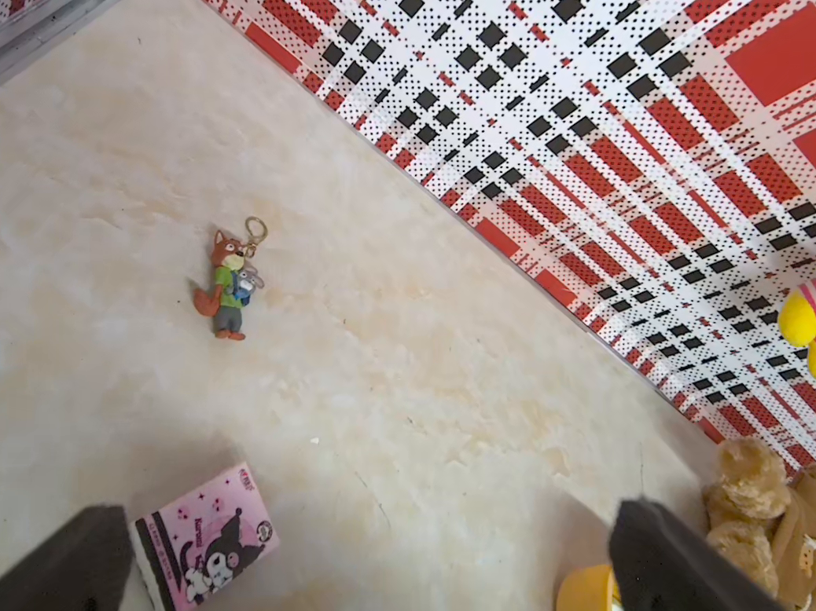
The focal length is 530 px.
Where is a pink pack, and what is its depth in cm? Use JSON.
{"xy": [200, 539], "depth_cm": 30.5}
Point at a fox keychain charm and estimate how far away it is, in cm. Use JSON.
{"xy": [222, 304], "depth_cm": 39.3}
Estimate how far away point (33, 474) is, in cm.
29.4
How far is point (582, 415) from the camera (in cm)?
63.4
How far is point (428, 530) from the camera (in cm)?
43.3
